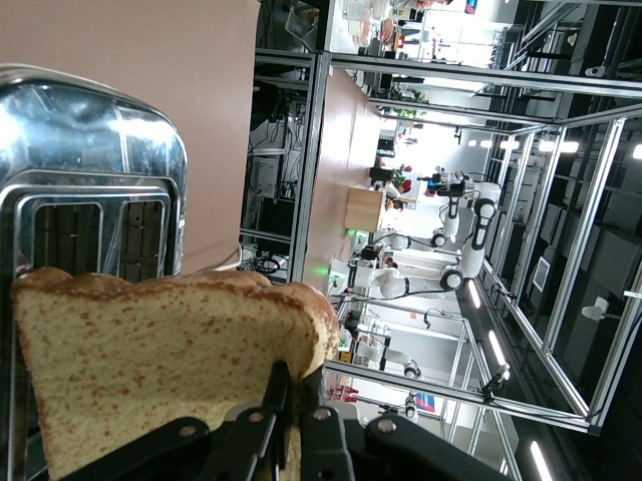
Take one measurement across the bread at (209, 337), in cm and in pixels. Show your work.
Actual size ≈ 12.8 cm
Edges: (32, 377), (333, 310)
Apparent size = sqrt((333 - 32)^2 + (377 - 310)^2) = 308 px
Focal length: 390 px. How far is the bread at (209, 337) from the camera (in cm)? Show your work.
Depth = focal length * actual size / apparent size = 390 * 12.8 / 308 = 16.2 cm
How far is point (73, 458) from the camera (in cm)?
16.7
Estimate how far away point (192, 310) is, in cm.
14.8
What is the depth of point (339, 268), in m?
2.074
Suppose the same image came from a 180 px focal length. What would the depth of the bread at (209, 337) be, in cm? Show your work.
Depth = focal length * actual size / apparent size = 180 * 12.8 / 308 = 7.5 cm
